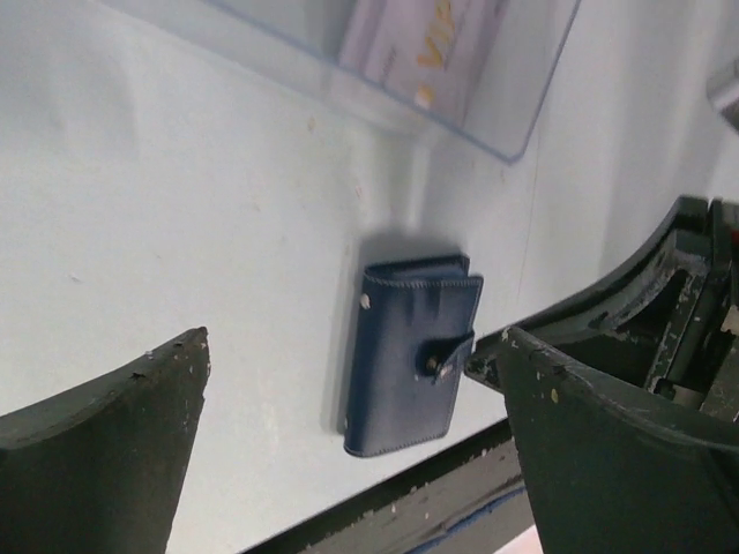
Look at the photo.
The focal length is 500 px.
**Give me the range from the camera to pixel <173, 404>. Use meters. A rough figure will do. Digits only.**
0.12

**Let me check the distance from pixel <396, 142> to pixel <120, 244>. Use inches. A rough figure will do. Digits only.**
5

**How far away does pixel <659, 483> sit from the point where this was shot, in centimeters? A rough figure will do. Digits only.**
7

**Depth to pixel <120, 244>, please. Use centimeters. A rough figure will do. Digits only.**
18

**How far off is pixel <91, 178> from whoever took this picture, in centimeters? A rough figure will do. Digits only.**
17

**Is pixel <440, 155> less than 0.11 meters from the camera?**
nope

